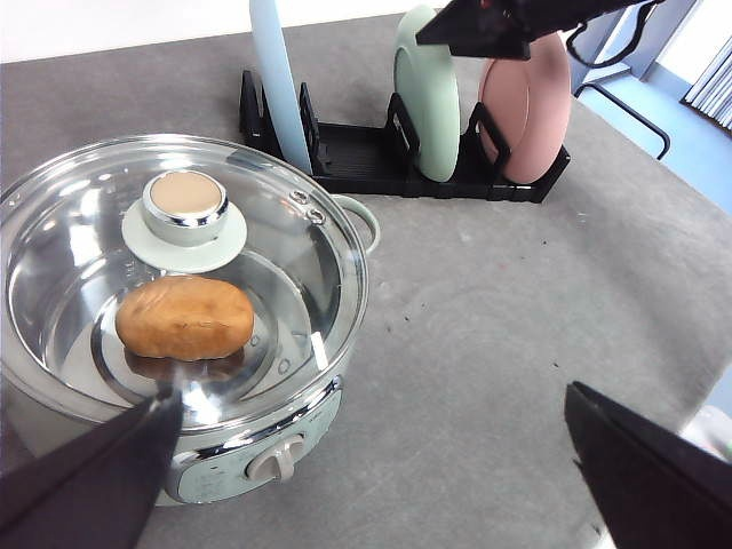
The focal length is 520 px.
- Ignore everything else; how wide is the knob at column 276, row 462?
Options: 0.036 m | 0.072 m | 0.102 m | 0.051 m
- 0.036 m
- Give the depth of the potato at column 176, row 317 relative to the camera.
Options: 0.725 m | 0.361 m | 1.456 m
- 0.361 m
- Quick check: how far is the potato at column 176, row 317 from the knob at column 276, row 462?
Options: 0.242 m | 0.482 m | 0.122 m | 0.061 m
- 0.122 m
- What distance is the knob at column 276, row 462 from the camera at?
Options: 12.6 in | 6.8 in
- 12.6 in
